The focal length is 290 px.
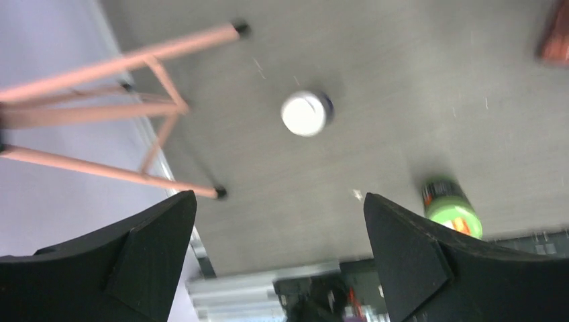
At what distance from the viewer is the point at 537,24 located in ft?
1.038

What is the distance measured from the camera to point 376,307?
0.457m

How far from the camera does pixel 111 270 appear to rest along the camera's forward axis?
0.251 ft

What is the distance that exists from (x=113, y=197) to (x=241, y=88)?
1.024 feet

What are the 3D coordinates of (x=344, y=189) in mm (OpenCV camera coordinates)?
(91, 42, 439)

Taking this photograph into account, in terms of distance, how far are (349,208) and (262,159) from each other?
0.158m

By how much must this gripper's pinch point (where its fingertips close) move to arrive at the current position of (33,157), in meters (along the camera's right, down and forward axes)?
(-0.243, -0.023, 0.133)

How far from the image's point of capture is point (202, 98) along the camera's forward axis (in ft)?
1.597

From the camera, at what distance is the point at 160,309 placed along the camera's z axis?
10.7cm

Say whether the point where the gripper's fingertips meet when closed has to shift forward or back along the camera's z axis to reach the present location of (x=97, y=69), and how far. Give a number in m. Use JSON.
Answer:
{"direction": "forward", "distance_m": 0.151}

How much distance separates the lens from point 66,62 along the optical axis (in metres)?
0.518

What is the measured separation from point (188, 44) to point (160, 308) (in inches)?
13.26

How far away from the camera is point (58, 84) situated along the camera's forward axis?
27.8 centimetres

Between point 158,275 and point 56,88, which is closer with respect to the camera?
point 158,275

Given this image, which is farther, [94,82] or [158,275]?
[94,82]

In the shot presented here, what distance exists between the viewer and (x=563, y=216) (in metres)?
0.349

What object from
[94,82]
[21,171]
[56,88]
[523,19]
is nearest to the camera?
[56,88]

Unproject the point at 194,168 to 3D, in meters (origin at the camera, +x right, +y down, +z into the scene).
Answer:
(-0.164, 0.012, 0.528)

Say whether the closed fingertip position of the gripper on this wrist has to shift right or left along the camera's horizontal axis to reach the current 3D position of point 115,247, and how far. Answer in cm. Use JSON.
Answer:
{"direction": "left", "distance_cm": 4.3}

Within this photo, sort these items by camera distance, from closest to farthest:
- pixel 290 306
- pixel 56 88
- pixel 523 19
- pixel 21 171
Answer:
1. pixel 56 88
2. pixel 523 19
3. pixel 21 171
4. pixel 290 306

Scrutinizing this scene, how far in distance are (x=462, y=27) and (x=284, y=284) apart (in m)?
0.463

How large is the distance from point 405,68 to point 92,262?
391 millimetres

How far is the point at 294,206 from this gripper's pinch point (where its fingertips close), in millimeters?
332

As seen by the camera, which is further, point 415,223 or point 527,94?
point 527,94

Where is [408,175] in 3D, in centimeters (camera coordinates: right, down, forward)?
(17.2, 1.9, 40.2)

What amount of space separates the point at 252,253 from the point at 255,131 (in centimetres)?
22.5

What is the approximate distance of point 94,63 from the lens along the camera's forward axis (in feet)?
1.806
